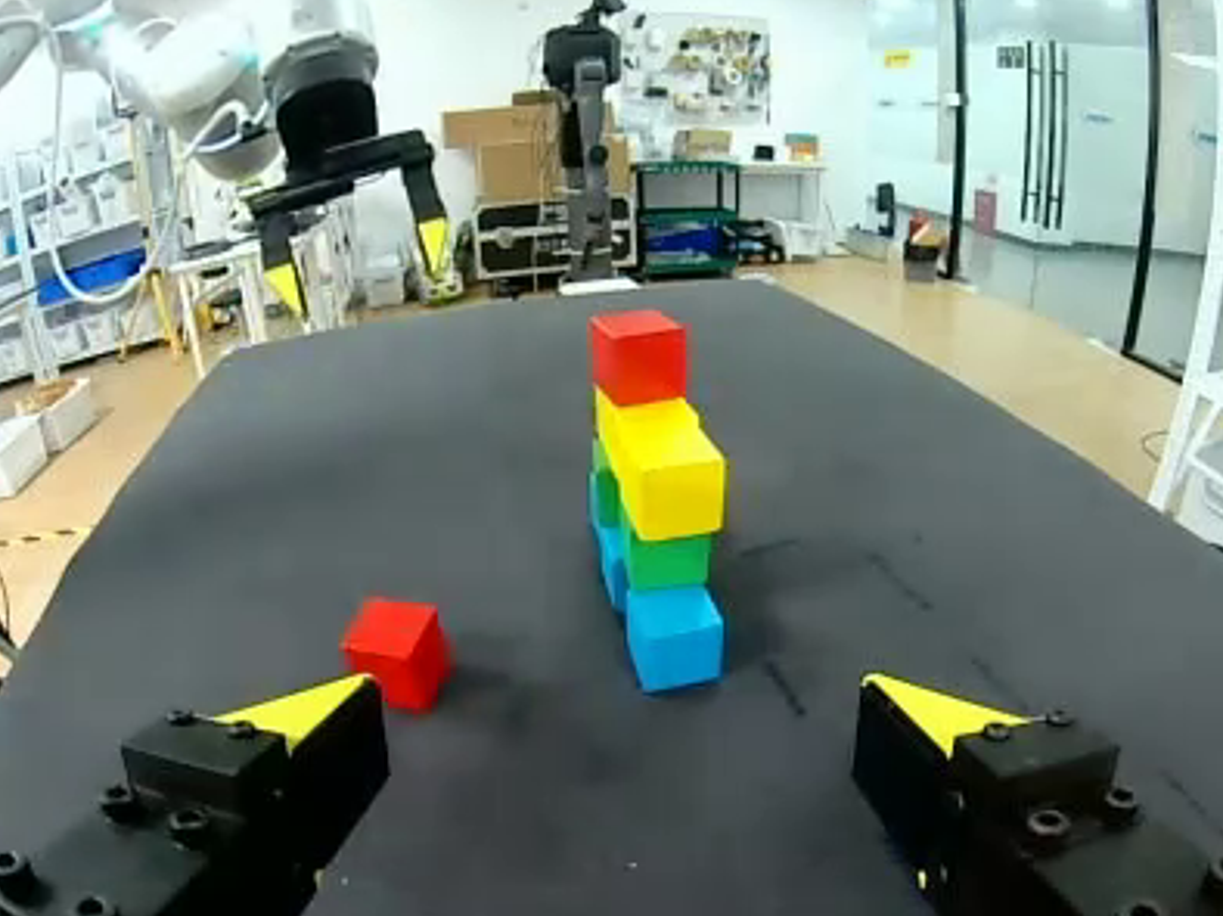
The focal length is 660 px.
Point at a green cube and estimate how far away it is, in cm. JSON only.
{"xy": [662, 563], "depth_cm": 24.4}
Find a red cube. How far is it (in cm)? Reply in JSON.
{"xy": [392, 641], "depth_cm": 22.3}
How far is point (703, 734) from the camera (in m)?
0.220
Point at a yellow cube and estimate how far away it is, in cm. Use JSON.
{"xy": [668, 470], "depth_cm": 21.9}
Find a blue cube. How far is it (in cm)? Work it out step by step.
Position in the image: (675, 631)
Edge pixels: (628, 639), (721, 639)
Size in pixels = 721 - 628 = 93 px
Actual size ≈ 3.4 cm
Distance = focal length * actual size / size in pixels = 660 * 3.4 / 93 = 24.1 cm
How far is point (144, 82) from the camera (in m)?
0.358
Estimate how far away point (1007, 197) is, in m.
3.495
